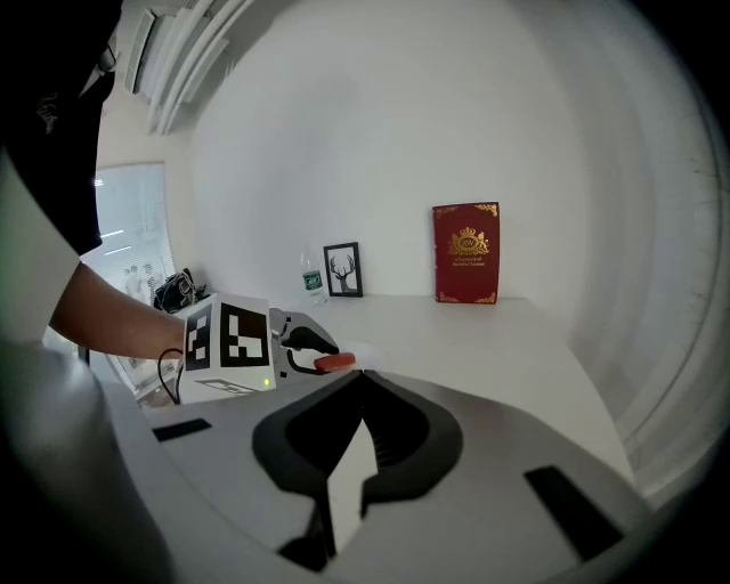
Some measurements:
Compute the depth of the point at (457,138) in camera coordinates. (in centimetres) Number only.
35.4

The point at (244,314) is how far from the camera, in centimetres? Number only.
13.4

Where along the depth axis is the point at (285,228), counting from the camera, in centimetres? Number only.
72.0

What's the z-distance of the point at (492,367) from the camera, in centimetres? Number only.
22.1

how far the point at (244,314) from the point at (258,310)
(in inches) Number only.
0.7

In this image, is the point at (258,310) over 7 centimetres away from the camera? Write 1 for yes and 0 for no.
1

